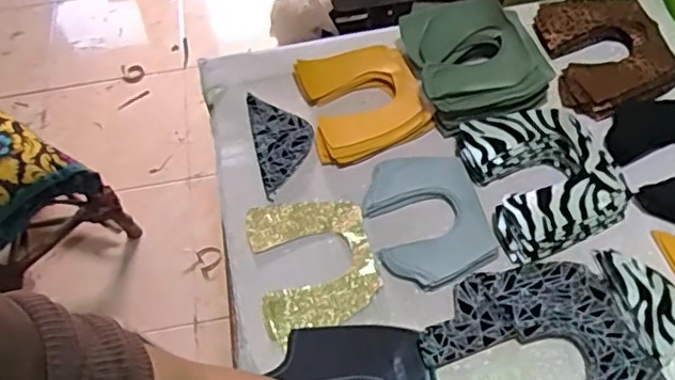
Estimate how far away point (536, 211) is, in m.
0.67
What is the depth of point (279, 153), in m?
0.76
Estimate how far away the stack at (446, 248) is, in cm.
68.5
